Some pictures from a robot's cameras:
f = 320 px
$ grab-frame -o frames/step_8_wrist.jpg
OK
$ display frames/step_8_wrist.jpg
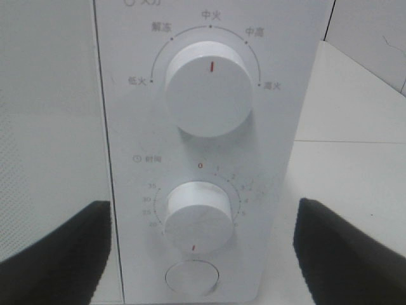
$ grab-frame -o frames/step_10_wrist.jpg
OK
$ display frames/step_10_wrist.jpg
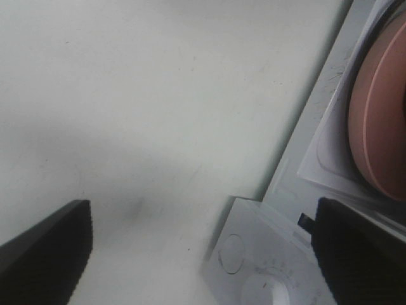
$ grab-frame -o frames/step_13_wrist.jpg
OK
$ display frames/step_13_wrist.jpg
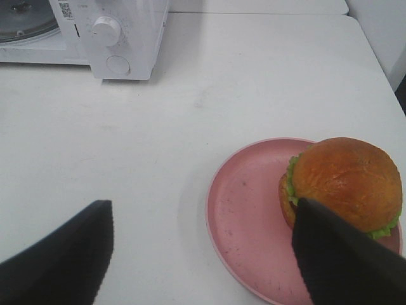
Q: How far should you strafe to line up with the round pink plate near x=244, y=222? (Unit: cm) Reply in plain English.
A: Estimate: 5.3 centimeters right.
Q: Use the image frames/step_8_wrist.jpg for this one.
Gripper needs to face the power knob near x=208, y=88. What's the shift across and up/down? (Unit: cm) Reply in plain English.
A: Just 0.3 centimeters right and 4.6 centimeters up.
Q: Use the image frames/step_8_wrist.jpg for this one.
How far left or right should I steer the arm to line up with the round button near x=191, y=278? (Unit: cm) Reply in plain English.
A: Close to 0.7 centimeters left.
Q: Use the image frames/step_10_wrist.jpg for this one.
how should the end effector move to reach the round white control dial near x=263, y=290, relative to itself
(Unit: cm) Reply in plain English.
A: 4.9 centimeters right, 12.5 centimeters down and 8.8 centimeters forward from the fingertips.
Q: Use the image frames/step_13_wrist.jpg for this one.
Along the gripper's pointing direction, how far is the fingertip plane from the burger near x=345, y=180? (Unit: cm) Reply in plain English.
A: 14.5 centimeters forward.
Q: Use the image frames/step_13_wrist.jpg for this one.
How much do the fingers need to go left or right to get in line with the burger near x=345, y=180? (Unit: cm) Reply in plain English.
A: 12.8 centimeters right.
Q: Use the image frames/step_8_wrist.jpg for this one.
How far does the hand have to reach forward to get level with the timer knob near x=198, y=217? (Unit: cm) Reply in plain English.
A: I'd say 3.6 centimeters.
